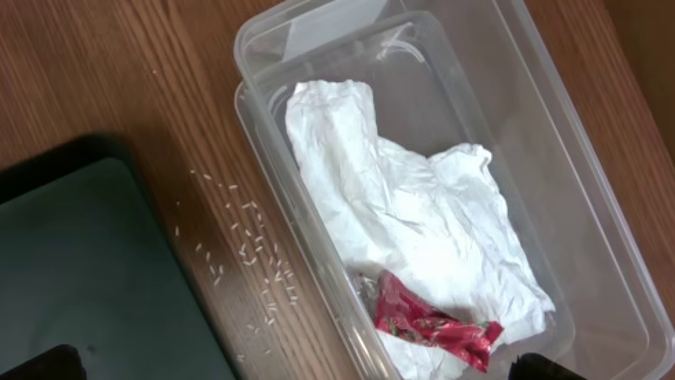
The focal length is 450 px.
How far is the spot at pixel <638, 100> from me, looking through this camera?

45.1 centimeters

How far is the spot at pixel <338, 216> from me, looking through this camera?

34.5 centimeters

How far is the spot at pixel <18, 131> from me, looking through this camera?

31.1 centimeters

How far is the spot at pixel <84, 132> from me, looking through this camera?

32.2 centimeters

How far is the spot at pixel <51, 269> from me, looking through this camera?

30.6 centimeters

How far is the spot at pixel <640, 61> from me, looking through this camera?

45.0 centimeters

